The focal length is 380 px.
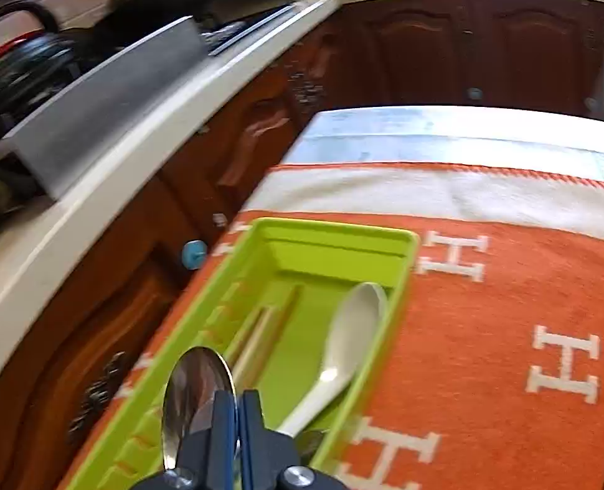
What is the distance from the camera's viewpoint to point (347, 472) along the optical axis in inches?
6.10

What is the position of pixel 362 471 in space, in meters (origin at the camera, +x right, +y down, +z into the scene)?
(0.032, 0.103, 0.154)

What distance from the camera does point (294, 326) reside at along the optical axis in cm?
22.8

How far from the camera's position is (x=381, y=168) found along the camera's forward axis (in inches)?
12.78

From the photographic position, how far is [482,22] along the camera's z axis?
2.379 feet

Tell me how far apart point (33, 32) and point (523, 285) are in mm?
613

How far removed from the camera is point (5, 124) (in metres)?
0.332

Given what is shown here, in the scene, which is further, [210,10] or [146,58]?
[210,10]

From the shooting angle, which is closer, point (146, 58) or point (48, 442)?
point (48, 442)

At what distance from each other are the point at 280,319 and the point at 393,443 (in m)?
0.104

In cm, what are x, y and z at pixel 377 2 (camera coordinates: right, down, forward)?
(20.8, -59.5, 78.7)

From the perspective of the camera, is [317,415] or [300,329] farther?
[300,329]

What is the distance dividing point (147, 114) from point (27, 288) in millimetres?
251

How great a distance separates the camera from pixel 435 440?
0.155 m

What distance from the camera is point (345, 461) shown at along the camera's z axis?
0.160 m

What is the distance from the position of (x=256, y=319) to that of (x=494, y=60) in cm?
90.6

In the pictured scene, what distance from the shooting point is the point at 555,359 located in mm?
162

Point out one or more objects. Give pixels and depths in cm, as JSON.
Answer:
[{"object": "white ceramic spoon", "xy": [349, 337], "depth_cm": 20.2}, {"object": "orange H-patterned cloth", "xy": [514, 308], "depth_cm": 19.2}, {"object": "green tray", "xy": [327, 239], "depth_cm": 23.1}]
